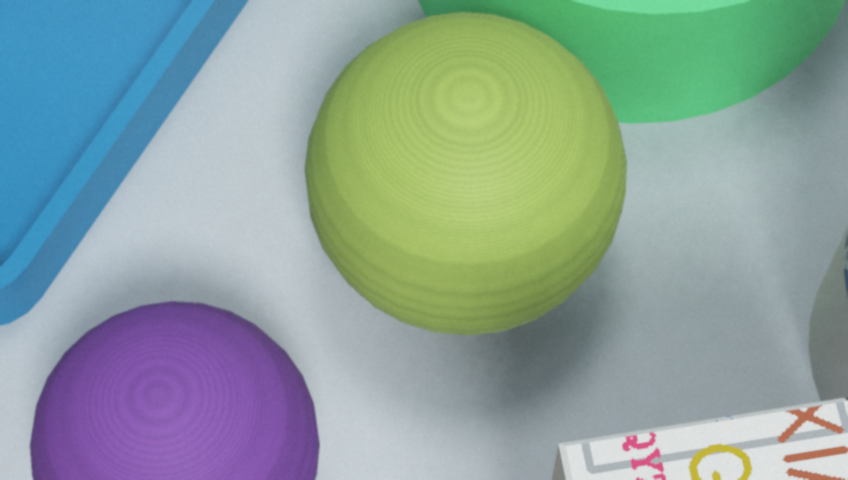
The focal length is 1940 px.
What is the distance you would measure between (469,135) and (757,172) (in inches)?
3.83

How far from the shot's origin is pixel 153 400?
14.09 inches

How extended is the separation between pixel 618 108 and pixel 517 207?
7.7cm

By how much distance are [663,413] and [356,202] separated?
0.286 feet

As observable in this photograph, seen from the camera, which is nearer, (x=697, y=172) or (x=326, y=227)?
(x=326, y=227)

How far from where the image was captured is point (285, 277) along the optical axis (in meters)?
0.431

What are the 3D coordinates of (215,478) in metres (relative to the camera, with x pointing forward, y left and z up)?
(0.358, 0.038, -0.044)

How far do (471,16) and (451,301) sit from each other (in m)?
0.059

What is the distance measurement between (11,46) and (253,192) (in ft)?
0.223

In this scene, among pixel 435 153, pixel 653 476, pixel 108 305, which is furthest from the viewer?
pixel 108 305

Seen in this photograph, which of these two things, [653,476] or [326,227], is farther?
[326,227]

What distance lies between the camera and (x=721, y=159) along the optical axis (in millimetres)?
443

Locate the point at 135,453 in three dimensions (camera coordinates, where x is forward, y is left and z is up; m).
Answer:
(0.356, 0.053, -0.039)

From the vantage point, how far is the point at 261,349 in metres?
0.374

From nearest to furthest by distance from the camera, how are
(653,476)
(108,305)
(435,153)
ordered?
(653,476) < (435,153) < (108,305)

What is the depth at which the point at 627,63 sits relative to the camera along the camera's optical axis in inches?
16.63

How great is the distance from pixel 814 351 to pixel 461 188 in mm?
96

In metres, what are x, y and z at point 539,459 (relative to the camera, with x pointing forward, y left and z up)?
(0.413, -0.025, -0.047)

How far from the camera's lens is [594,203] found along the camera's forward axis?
383 millimetres

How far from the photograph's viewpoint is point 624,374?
1.381ft

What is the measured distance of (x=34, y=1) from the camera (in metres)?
0.457

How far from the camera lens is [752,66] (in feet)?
1.424

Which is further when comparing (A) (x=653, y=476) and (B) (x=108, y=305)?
(B) (x=108, y=305)
